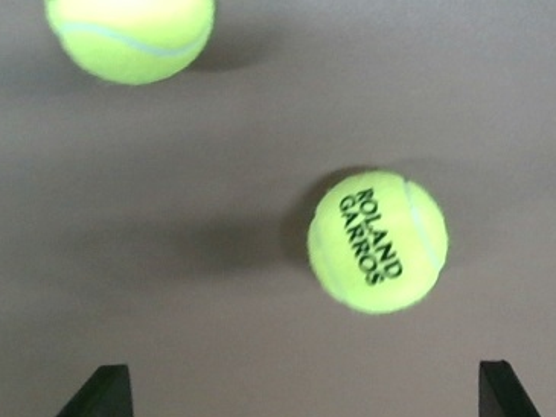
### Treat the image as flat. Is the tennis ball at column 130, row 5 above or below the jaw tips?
Above

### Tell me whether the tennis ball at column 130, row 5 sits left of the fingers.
Yes

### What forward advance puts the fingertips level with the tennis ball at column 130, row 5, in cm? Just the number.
8.0

